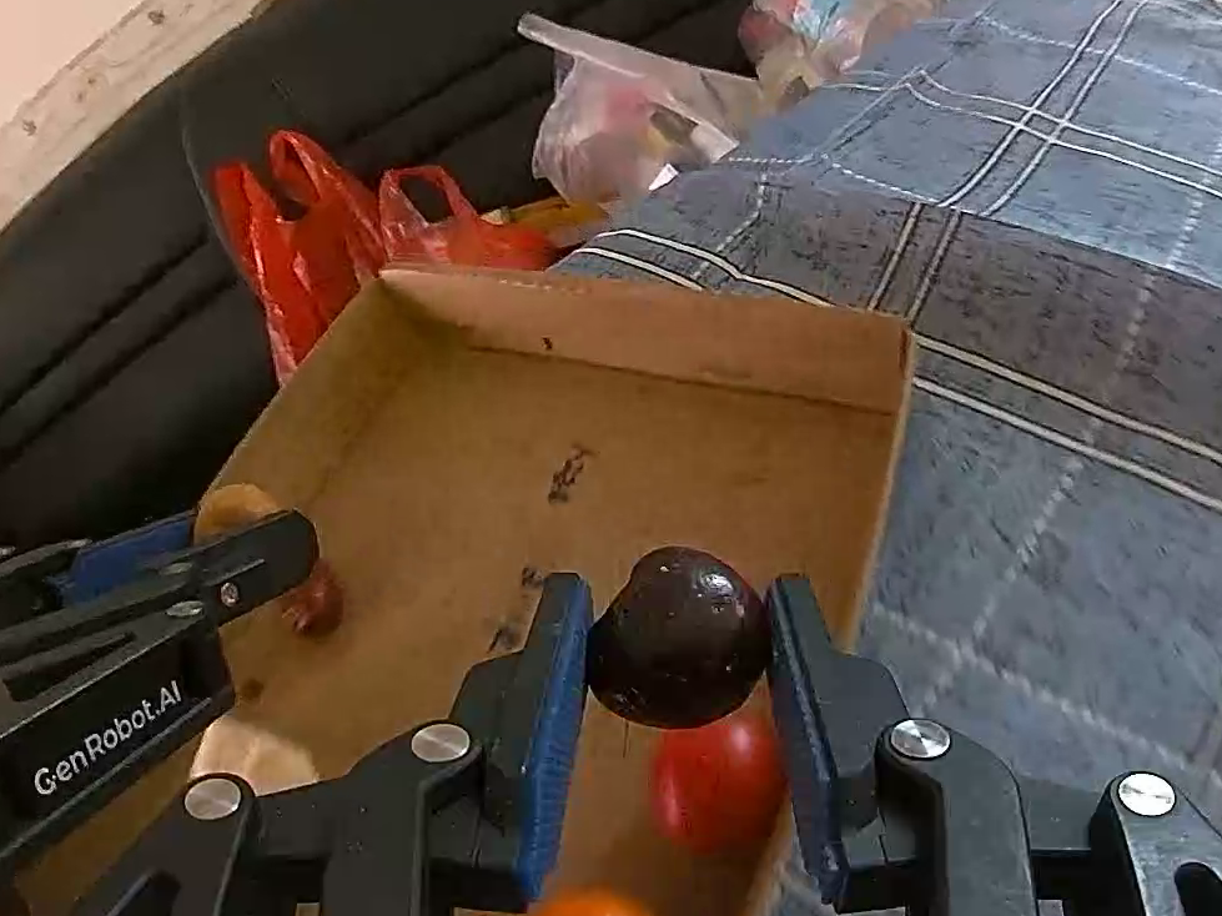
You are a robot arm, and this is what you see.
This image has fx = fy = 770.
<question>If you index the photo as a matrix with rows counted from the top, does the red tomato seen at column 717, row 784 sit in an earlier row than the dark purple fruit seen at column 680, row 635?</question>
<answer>no</answer>
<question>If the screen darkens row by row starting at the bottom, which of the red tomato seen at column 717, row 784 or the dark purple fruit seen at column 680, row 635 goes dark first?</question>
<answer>the red tomato</answer>
